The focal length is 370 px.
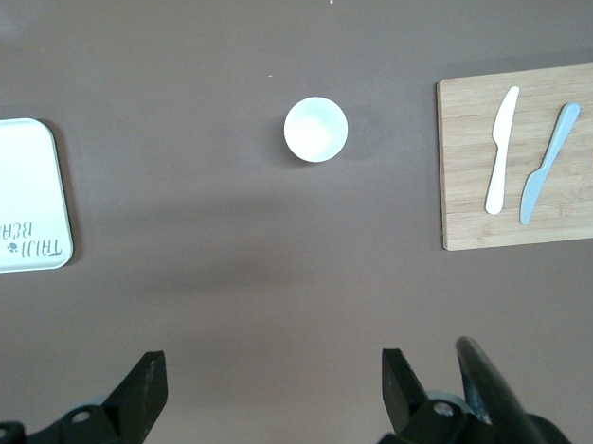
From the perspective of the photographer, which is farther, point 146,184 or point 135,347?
point 135,347

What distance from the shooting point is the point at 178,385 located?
587 mm

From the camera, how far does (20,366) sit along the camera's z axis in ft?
1.931

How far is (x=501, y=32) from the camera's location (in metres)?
0.491

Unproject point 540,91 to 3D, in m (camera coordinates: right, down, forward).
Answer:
(0.331, -0.178, 0.492)

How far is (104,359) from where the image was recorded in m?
0.583

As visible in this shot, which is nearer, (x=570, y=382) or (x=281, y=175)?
(x=281, y=175)

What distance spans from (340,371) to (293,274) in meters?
0.176

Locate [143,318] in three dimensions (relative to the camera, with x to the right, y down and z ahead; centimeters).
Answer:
(-23.9, 15.1, 57.0)

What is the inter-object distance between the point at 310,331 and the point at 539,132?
43.5 cm

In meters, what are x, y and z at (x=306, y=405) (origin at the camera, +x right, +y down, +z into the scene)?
(0.016, 0.296, 0.587)

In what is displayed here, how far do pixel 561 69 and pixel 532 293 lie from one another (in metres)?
0.320

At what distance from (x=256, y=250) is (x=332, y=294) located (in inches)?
5.28

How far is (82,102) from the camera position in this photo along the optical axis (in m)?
0.519

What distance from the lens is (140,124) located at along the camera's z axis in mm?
522

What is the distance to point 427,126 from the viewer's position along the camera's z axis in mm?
513

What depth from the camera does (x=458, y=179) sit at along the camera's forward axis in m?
0.514

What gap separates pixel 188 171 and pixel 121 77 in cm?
15.9

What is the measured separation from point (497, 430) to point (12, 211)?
65.6cm

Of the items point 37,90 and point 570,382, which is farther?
point 570,382

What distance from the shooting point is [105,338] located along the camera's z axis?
0.577 m
